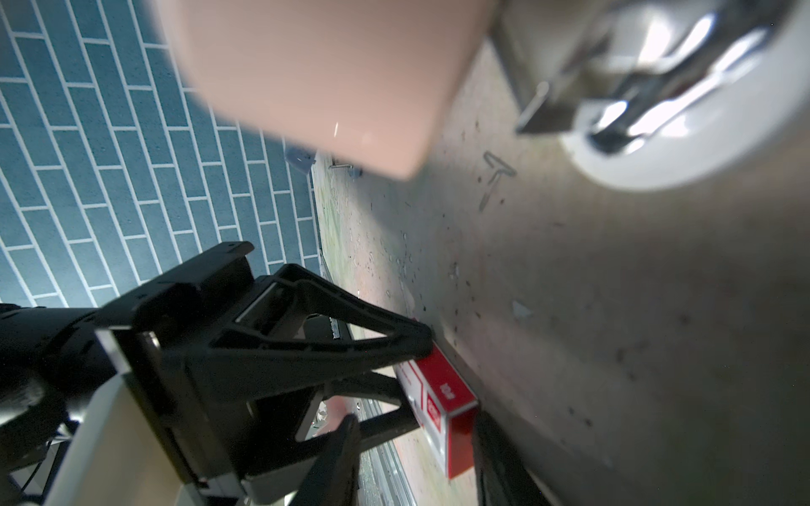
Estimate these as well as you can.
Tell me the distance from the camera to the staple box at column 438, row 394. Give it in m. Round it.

0.10

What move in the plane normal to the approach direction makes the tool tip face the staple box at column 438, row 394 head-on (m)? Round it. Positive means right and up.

+0.01, +0.01

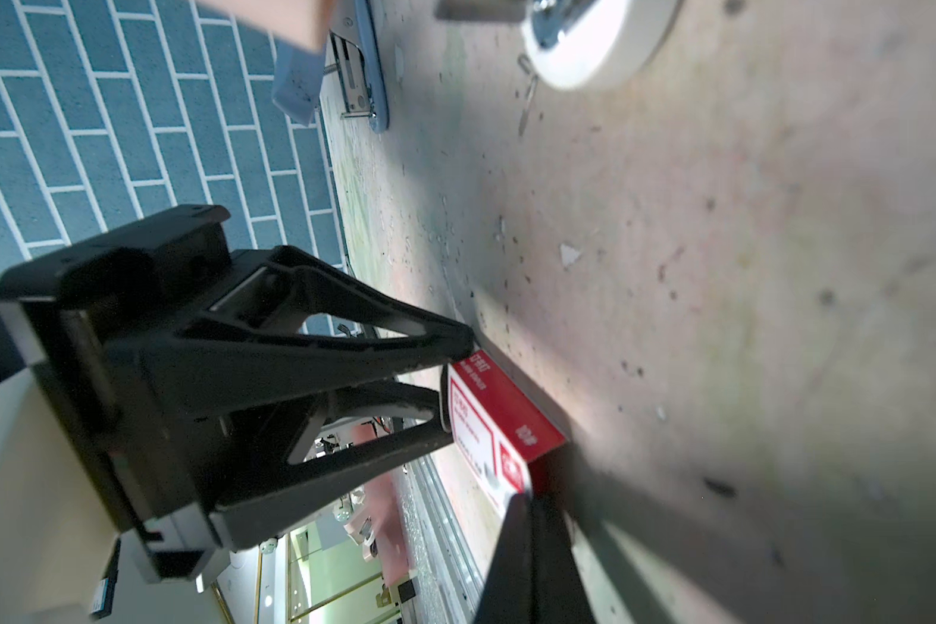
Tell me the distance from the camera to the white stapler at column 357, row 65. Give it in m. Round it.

0.19

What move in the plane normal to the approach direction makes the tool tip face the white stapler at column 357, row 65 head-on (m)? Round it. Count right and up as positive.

-0.08, +0.09

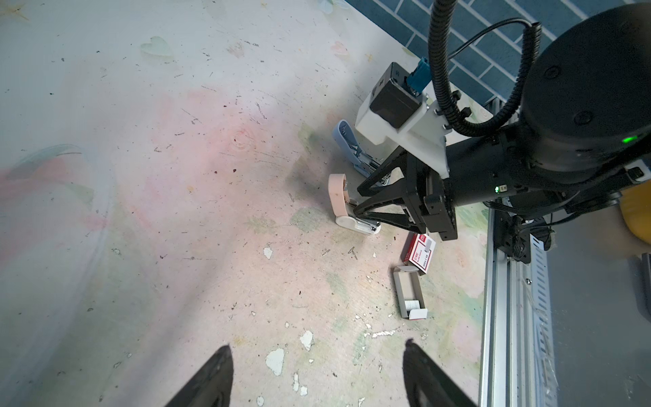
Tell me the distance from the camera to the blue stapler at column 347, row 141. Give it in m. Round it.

0.31

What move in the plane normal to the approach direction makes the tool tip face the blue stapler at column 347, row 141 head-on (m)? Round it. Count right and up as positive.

+0.04, +0.04

